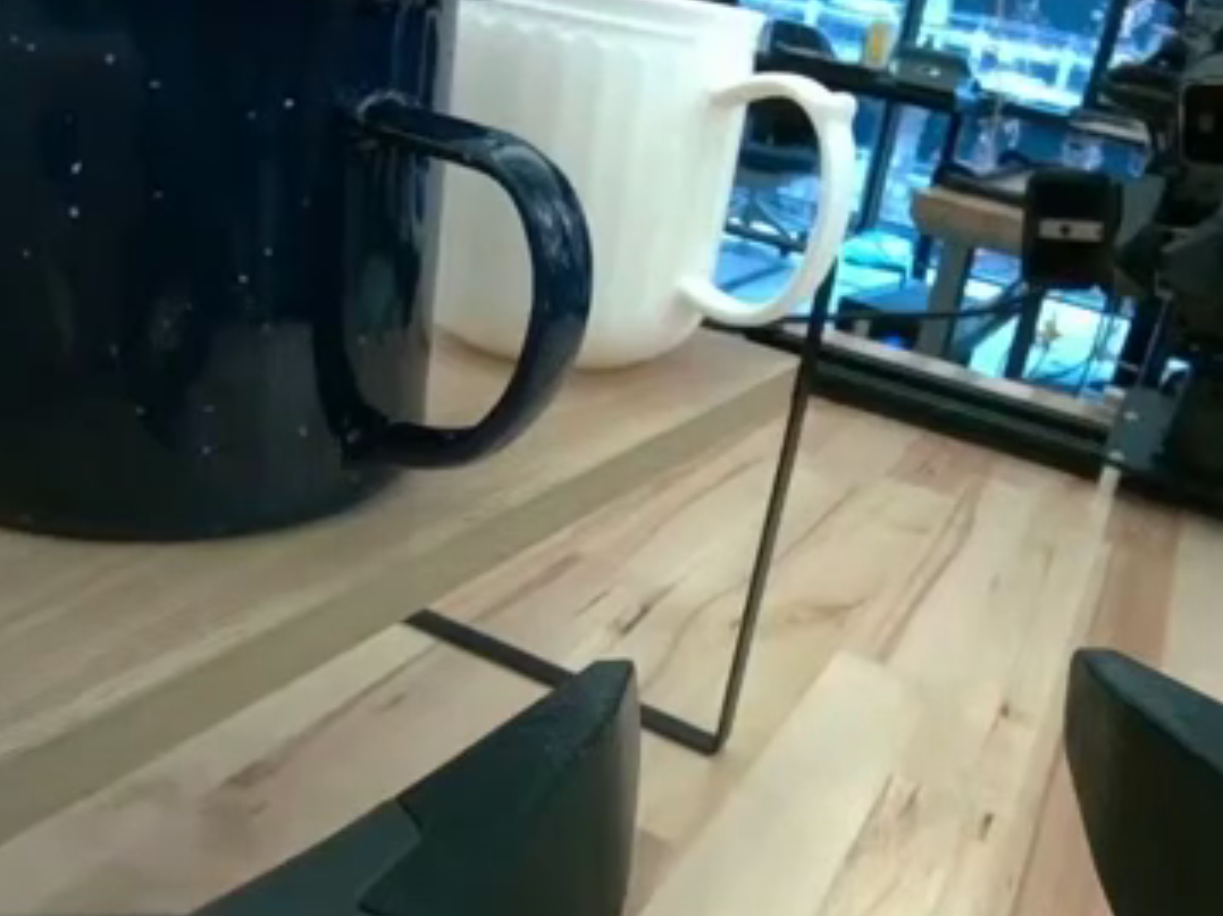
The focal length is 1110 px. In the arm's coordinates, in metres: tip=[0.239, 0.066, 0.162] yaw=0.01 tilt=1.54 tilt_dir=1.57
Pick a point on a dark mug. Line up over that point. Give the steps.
Dark mug: pixel (134, 73)
Going straight down, the gripper lands: below the picture
Offset right in the picture ≈ -0.098 m
Offset up in the picture ≈ 0.056 m
Picture right, in the arm's axes = (cos(yaw), sin(yaw)) = (cos(0.01), sin(0.01)) = (1.000, 0.010)
Picture up, in the arm's axes = (-sin(yaw), cos(yaw)) = (-0.010, 1.000)
Move = offset right × picture right + offset up × picture up = -0.098 × (1.000, 0.010) + 0.056 × (-0.010, 1.000) = (-0.099, 0.055) m
New position = tip + move = (0.239, 0.066) + (-0.099, 0.055) = (0.140, 0.121) m
Length of the move = √((-0.099)² + 0.055²) = 0.113 m
Lined up already (within 0.02 m)? 0.113 ≥ 0.02, so no
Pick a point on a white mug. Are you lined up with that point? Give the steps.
White mug: pixel (604, 69)
Going straight down, the gripper lands: below the picture
Offset right in the picture ≈ -0.053 m
Offset up in the picture ≈ 0.172 m
Picture right, in the arm's axes = (cos(yaw), sin(yaw)) = (cos(0.01), sin(0.01)) = (1.000, 0.010)
Picture up, in the arm's axes = (-sin(yaw), cos(yaw)) = (-0.010, 1.000)
Move = offset right × picture right + offset up × picture up = -0.053 × (1.000, 0.010) + 0.172 × (-0.010, 1.000) = (-0.055, 0.171) m
New position = tip + move = (0.239, 0.066) + (-0.055, 0.171) = (0.184, 0.237) m
Length of the move = √((-0.055)² + 0.171²) = 0.180 m
Lined up (within 0.02 m)? 0.180 ≥ 0.02, so no
